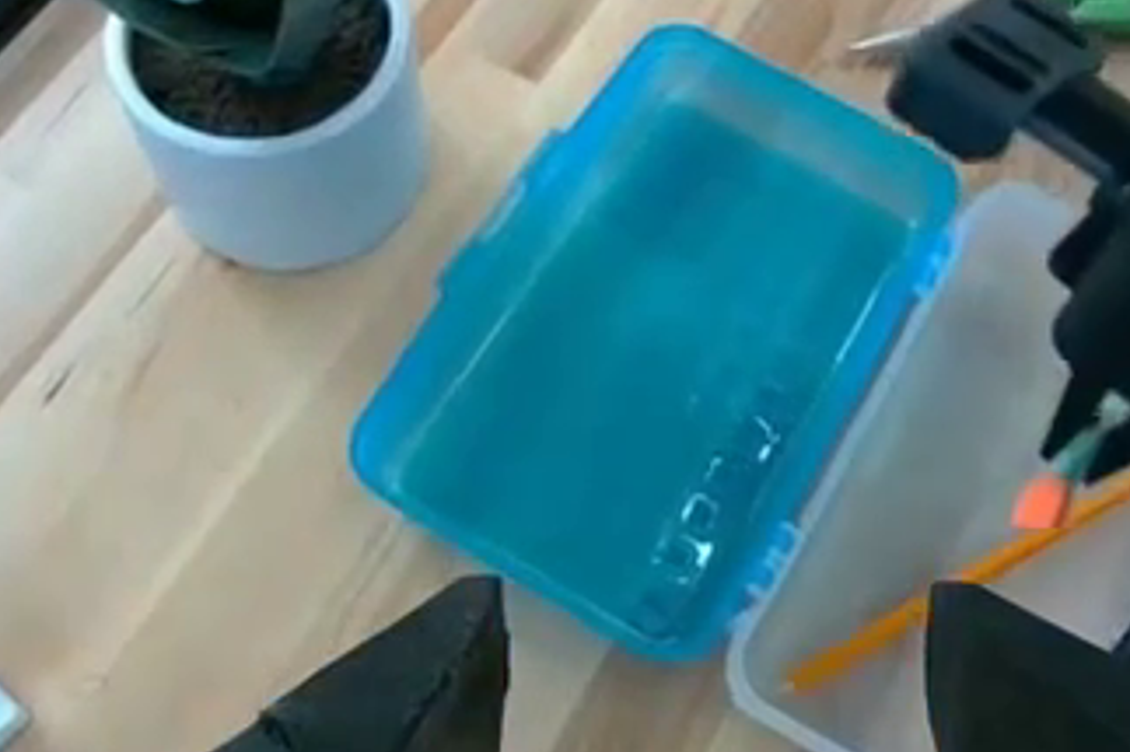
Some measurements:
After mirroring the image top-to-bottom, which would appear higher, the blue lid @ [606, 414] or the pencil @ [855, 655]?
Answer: The pencil
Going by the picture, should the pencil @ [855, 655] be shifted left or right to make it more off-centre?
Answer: Right
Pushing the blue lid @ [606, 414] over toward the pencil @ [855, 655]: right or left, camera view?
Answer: Right
